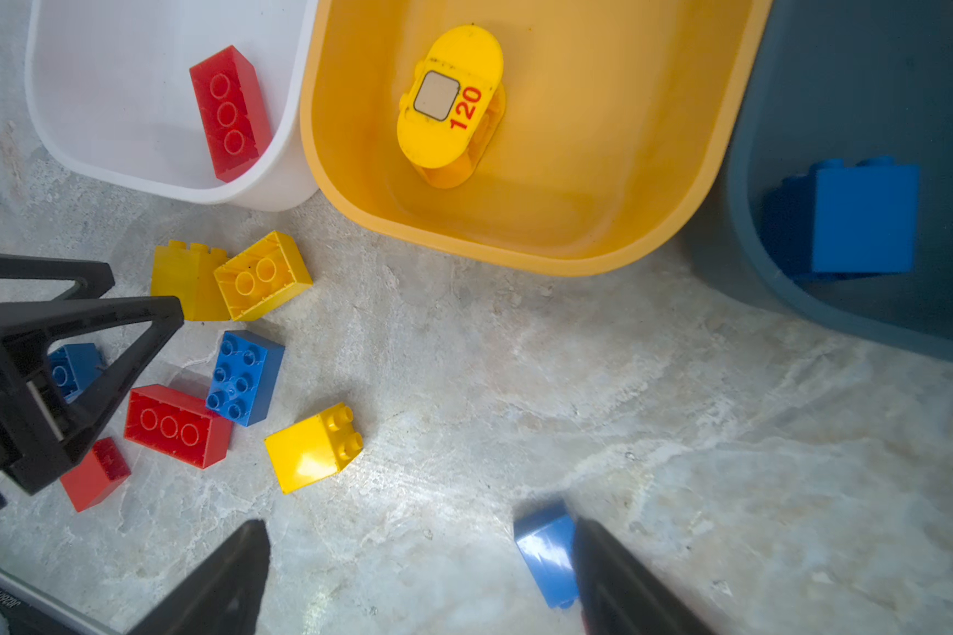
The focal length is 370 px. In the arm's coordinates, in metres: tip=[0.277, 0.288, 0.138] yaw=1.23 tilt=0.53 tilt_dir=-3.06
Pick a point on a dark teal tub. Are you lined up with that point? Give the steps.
Dark teal tub: pixel (835, 75)
Where the gripper would land: (466, 424)
Error right in the picture ≈ 0.168 m
Error up in the picture ≈ 0.159 m
Picture right, in the arm's axes = (cos(yaw), sin(yaw)) = (cos(1.23), sin(1.23)) = (0.334, 0.942)
Picture up, in the arm's axes = (-sin(yaw), cos(yaw)) = (-0.942, 0.334)
Move = error right × picture right + error up × picture up = 0.168 × (0.334, 0.942) + 0.159 × (-0.942, 0.334) = (-0.094, 0.211) m
New position = tip + move = (0.277, 0.288) + (-0.094, 0.211) = (0.183, 0.499) m
Length of the move = √((-0.094)² + 0.211²) = 0.231 m
Lined up (within 0.02 m)? 0.231 ≥ 0.02, so no
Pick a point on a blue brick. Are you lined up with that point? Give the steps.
Blue brick: pixel (857, 220)
Where the gripper would land: (466, 424)
Error right in the picture ≈ 0.155 m
Error up in the picture ≈ 0.090 m
Picture right, in the arm's axes = (cos(yaw), sin(yaw)) = (cos(1.23), sin(1.23)) = (0.334, 0.942)
Picture up, in the arm's axes = (-sin(yaw), cos(yaw)) = (-0.942, 0.334)
Move = error right × picture right + error up × picture up = 0.155 × (0.334, 0.942) + 0.090 × (-0.942, 0.334) = (-0.033, 0.176) m
New position = tip + move = (0.277, 0.288) + (-0.033, 0.176) = (0.244, 0.464) m
Length of the move = √((-0.033)² + 0.176²) = 0.179 m
Lined up (within 0.02 m)? 0.179 ≥ 0.02, so no
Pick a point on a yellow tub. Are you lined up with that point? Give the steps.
Yellow tub: pixel (520, 259)
Where the gripper would land: (466, 424)
Error right in the picture ≈ 0.027 m
Error up in the picture ≈ 0.075 m
Picture right, in the arm's axes = (cos(yaw), sin(yaw)) = (cos(1.23), sin(1.23)) = (0.334, 0.942)
Picture up, in the arm's axes = (-sin(yaw), cos(yaw)) = (-0.942, 0.334)
Move = error right × picture right + error up × picture up = 0.027 × (0.334, 0.942) + 0.075 × (-0.942, 0.334) = (-0.062, 0.050) m
New position = tip + move = (0.277, 0.288) + (-0.062, 0.050) = (0.215, 0.338) m
Length of the move = √((-0.062)² + 0.050²) = 0.080 m
Lined up (within 0.02 m)? 0.080 ≥ 0.02, so no
